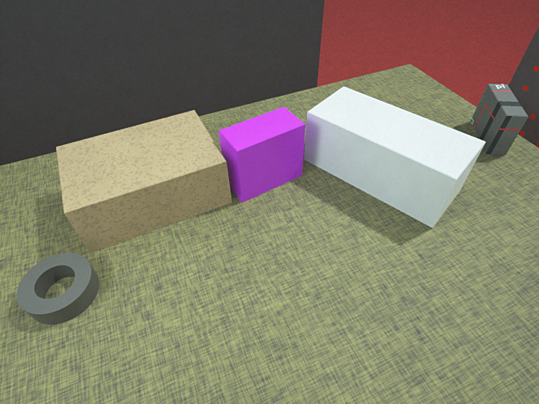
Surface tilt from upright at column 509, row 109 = 89°
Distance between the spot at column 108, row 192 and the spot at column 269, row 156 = 15 cm
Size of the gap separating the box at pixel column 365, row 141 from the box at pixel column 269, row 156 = 2 cm
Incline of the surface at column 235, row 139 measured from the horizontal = 0°
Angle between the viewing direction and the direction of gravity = 43°
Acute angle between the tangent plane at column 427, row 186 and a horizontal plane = 90°
